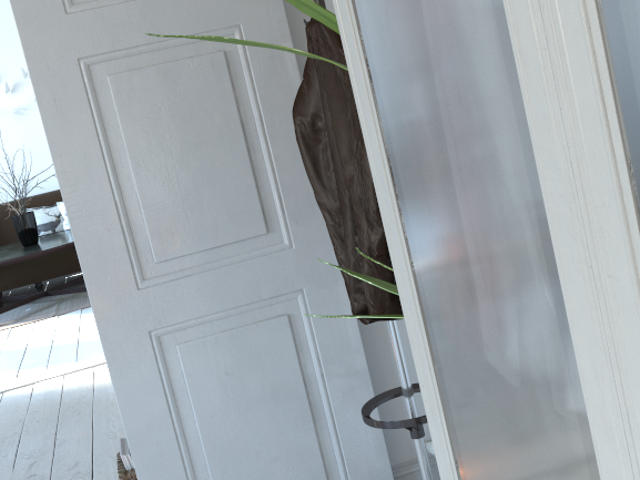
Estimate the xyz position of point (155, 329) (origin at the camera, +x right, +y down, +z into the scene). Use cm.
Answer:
(-43, 23, 258)

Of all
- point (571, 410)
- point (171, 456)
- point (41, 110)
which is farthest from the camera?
point (571, 410)

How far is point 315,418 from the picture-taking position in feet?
8.88

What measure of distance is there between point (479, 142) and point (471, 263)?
40cm

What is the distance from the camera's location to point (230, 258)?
2602 mm

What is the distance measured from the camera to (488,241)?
126 inches

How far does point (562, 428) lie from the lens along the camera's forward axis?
3.00 metres

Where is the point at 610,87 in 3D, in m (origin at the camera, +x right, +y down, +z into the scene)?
(0.16, -0.08, 0.53)

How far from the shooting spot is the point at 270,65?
256 cm

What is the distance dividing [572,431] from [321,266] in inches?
38.2

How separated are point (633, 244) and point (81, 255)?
6.93 feet

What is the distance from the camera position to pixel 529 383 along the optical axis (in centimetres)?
311

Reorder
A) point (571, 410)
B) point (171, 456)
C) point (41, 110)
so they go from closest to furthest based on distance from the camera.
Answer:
point (41, 110) → point (171, 456) → point (571, 410)

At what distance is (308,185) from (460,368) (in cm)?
101

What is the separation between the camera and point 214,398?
2632 mm

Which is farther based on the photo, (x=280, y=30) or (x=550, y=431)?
(x=550, y=431)

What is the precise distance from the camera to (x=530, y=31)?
1.98ft

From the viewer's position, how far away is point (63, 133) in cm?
247

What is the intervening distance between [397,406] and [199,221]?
799 millimetres

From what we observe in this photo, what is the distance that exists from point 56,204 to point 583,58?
876 cm

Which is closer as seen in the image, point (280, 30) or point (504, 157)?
point (280, 30)

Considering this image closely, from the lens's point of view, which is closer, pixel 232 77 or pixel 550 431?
pixel 232 77

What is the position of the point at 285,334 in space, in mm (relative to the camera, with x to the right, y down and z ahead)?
(-92, 252, 2654)
